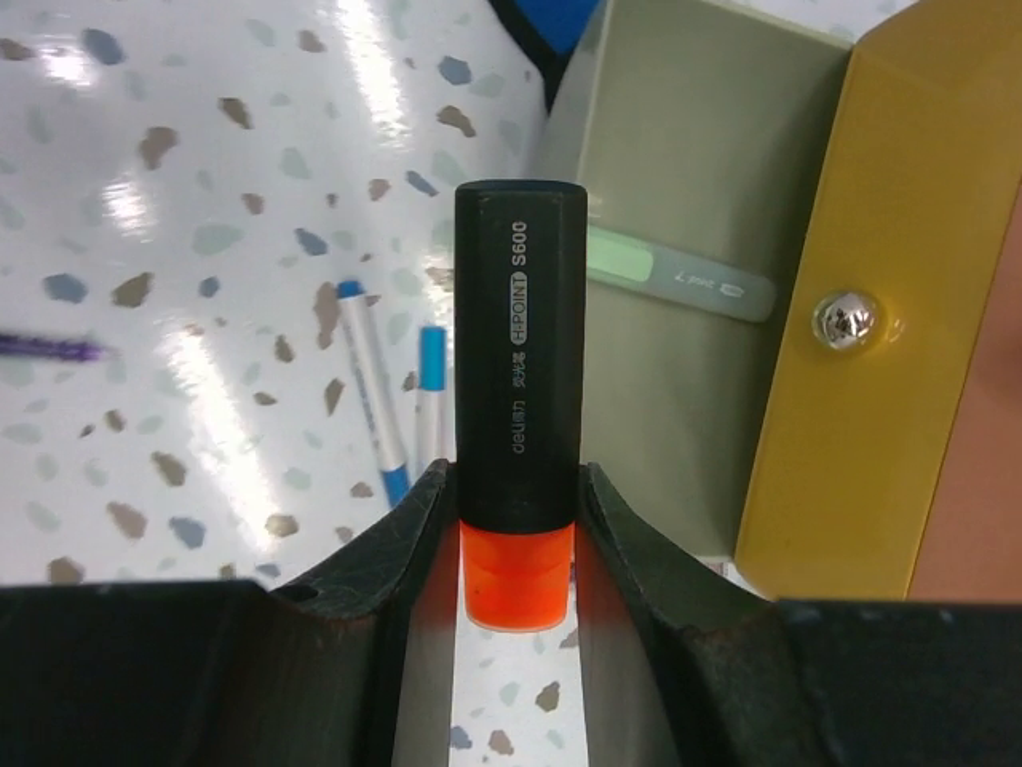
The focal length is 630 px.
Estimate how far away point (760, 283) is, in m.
0.32
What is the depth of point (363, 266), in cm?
29.7
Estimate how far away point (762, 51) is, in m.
0.24
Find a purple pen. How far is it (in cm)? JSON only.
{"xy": [11, 344], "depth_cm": 26.1}
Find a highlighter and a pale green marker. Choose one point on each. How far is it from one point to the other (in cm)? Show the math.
Highlighter: at (519, 230), depth: about 11.4 cm
Pale green marker: at (626, 262), depth: about 28.9 cm
Offset across the image: about 5.7 cm
Depth offset = 28.9 - 11.4 = 17.5 cm
Straight-line distance = sqrt(offset across the image^2 + depth offset^2) = sqrt(5.7^2 + 17.5^2) = 18.4 cm
